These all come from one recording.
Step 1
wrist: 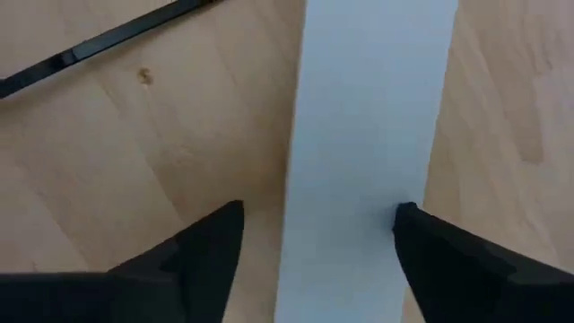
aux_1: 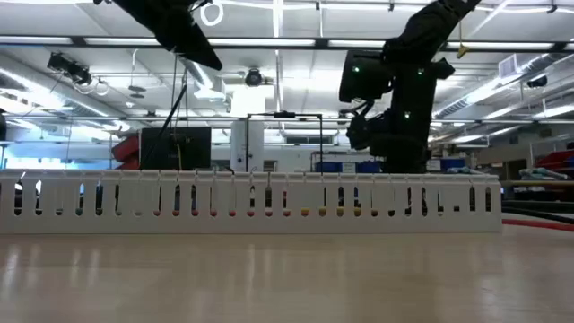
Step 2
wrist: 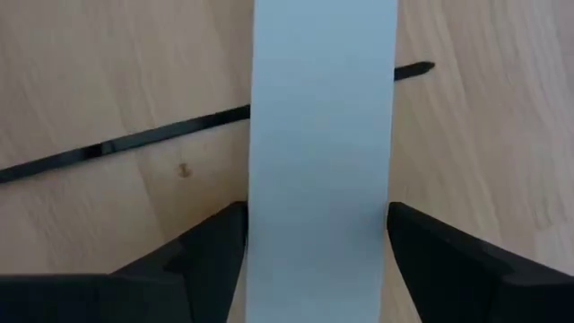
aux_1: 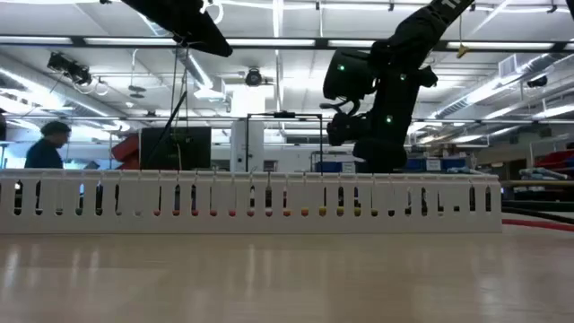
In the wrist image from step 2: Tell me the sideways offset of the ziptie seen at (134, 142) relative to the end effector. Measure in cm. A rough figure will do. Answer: 7 cm left
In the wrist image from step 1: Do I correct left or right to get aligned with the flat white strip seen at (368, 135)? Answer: right
